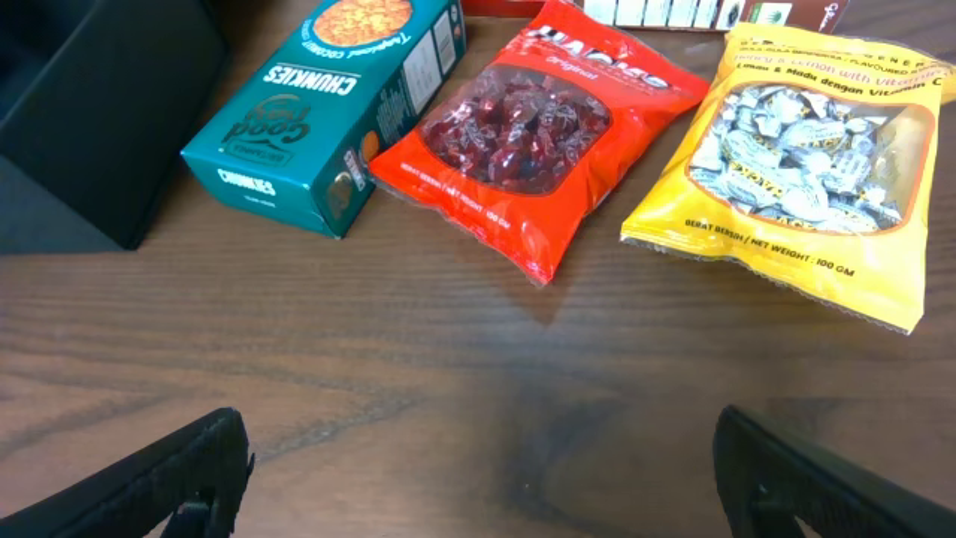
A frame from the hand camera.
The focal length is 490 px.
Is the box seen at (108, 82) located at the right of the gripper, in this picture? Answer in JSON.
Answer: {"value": false}
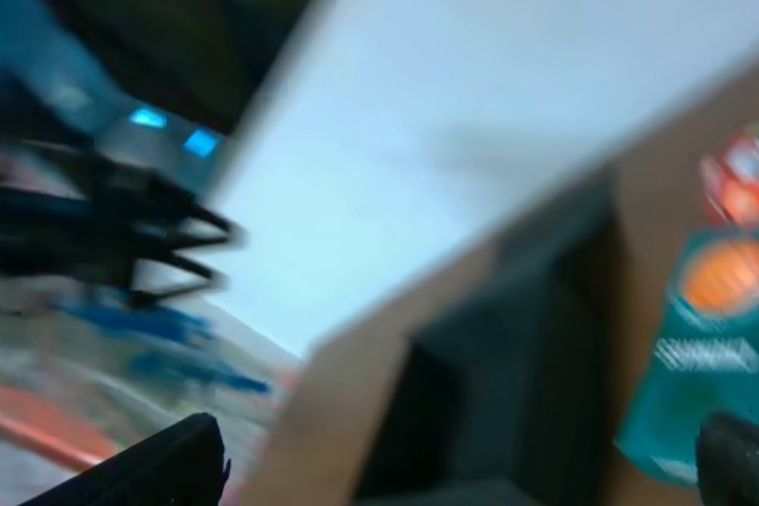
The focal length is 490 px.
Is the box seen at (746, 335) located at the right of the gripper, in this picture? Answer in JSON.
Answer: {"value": true}
